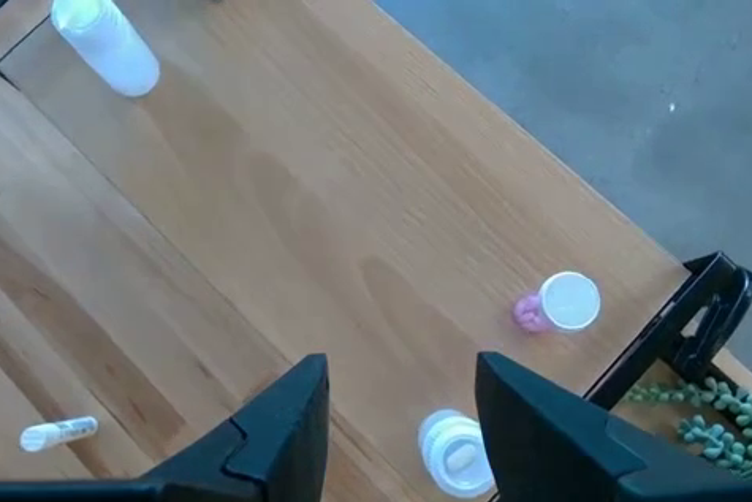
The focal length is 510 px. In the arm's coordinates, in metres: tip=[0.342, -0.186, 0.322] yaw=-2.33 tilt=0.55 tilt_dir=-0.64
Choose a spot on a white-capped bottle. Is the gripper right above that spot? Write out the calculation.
White-capped bottle: pixel (451, 452)
Spot straight below the gripper: (406, 380)
Gap right in the picture ≈ 0.019 m
Gap up in the picture ≈ -0.032 m
Picture right, in the arm's axes = (cos(yaw), sin(yaw)) = (cos(-2.33), sin(-2.33)) = (-0.688, -0.725)
Picture up, in the arm's axes = (-sin(yaw), cos(yaw)) = (0.725, -0.688)
Move = gap right × picture right + gap up × picture up = 0.019 × (-0.688, -0.725) + (-0.032) × (0.725, -0.688) = (-0.036, 0.008) m
New position = tip + move = (0.342, -0.186) + (-0.036, 0.008) = (0.306, -0.178) m
Distance to move = √((-0.036)² + 0.008²) = 0.037 m
Lined up (within 0.02 m)? 0.037 ≥ 0.02, so no
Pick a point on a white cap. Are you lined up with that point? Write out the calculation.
White cap: pixel (565, 304)
Spot straight below the gripper: (406, 380)
Gap right in the picture ≈ 0.071 m
Gap up in the picture ≈ 0.033 m
Picture right, in the arm's axes = (cos(yaw), sin(yaw)) = (cos(-2.33), sin(-2.33)) = (-0.688, -0.725)
Picture up, in the arm's axes = (-sin(yaw), cos(yaw)) = (0.725, -0.688)
Move = gap right × picture right + gap up × picture up = 0.071 × (-0.688, -0.725) + 0.033 × (0.725, -0.688) = (-0.025, -0.074) m
New position = tip + move = (0.342, -0.186) + (-0.025, -0.074) = (0.317, -0.260) m
Distance to move = √((-0.025)² + (-0.074)²) = 0.078 m
Lined up (within 0.02 m)? 0.078 ≥ 0.02, so no
